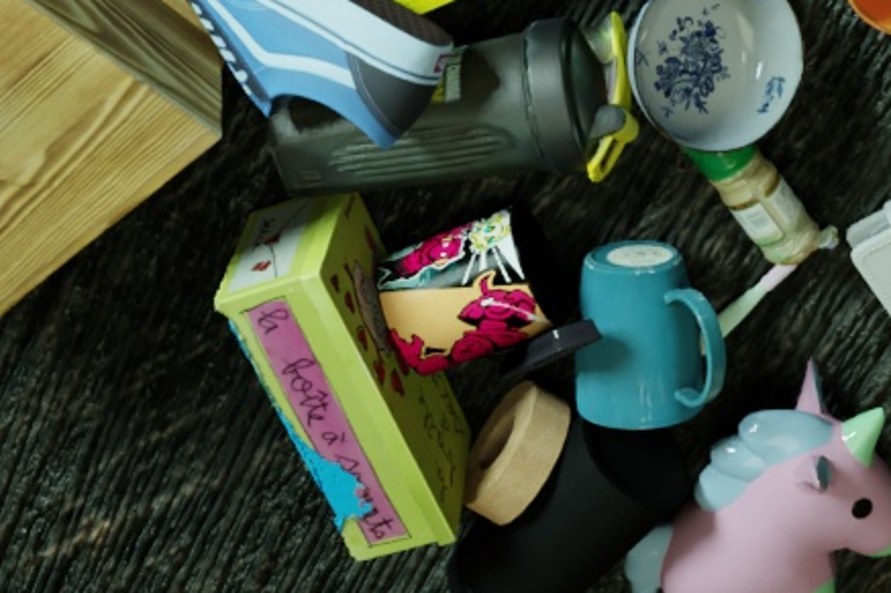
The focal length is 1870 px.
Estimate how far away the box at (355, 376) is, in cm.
121.5
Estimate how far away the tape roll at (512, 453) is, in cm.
124.8
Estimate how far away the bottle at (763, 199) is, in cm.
117.4
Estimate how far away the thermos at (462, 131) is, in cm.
114.4
